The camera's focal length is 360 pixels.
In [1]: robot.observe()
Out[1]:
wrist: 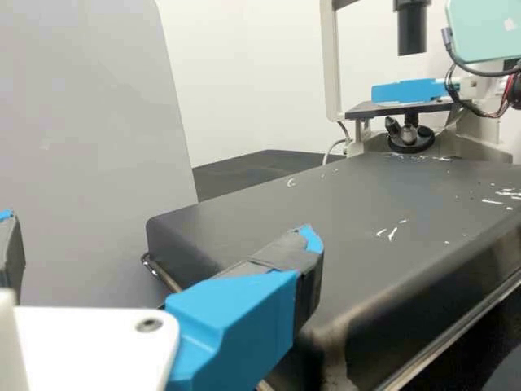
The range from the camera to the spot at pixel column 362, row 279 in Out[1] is 201 mm.
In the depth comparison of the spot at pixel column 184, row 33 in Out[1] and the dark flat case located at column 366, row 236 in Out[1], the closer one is the dark flat case located at column 366, row 236 in Out[1].
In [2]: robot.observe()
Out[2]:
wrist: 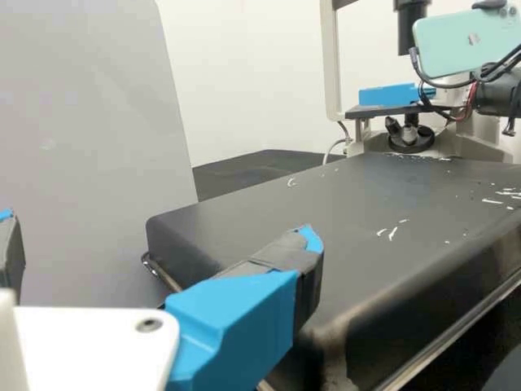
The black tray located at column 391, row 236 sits 248 mm from the camera.
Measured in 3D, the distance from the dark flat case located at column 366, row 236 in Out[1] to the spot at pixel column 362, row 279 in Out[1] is 57 mm.
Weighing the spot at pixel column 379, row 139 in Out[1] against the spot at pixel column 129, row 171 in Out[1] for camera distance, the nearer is the spot at pixel column 129, row 171 in Out[1].
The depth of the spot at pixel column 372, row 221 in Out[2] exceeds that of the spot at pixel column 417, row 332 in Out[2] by 83 mm.
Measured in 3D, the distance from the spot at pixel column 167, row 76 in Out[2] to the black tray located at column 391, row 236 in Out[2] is 268 mm.
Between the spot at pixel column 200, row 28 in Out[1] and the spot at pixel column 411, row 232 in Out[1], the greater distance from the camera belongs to the spot at pixel column 200, row 28 in Out[1].
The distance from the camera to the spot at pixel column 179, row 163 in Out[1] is 390 mm.
